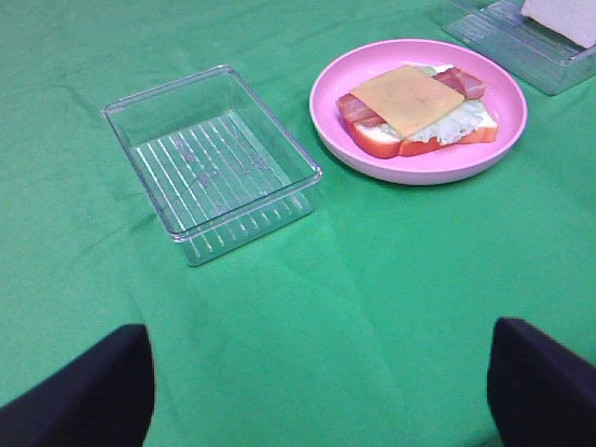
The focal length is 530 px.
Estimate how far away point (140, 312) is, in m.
0.414
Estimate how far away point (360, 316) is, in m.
0.406
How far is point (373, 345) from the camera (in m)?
0.390
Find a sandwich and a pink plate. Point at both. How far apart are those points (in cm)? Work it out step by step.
Sandwich: pixel (413, 110), depth ≈ 51.2 cm
Pink plate: pixel (456, 162), depth ≈ 50.4 cm
Difference in the image plane ≈ 6.4 cm
Depth difference = 51.2 − 50.4 = 0.8 cm
Total distance = √(difference in the image plane² + depth difference²) = √(6.4² + 0.8²) = 6.4 cm
